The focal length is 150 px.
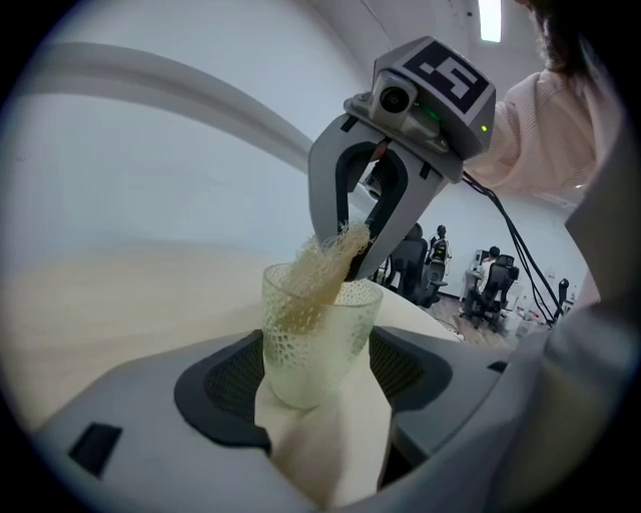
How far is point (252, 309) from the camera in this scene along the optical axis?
0.216 m

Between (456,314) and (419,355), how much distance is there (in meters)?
3.430

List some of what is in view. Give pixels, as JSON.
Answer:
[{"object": "tan mesh scrubber", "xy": [323, 269]}, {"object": "cup", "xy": [317, 341]}]

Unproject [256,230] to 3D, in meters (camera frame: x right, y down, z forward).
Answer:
(-0.360, -0.135, 0.826)

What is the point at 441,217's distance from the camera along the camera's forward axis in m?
2.685

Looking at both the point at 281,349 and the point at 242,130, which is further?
the point at 242,130

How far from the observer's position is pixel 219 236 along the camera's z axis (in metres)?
0.665

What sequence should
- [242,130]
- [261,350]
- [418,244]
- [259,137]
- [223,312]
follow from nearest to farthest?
1. [261,350]
2. [223,312]
3. [242,130]
4. [259,137]
5. [418,244]

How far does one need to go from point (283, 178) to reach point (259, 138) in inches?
11.00

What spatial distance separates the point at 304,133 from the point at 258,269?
0.826 m

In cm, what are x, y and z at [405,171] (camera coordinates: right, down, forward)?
(7.1, -6.9, 10.7)

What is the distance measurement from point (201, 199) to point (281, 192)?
476 millimetres

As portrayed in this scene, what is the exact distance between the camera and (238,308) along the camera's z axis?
8.18 inches

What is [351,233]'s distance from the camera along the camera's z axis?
101 millimetres

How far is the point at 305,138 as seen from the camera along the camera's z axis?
0.786m

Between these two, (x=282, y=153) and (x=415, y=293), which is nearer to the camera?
(x=282, y=153)

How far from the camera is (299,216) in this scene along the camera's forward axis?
107.5cm

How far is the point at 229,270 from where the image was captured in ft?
1.224
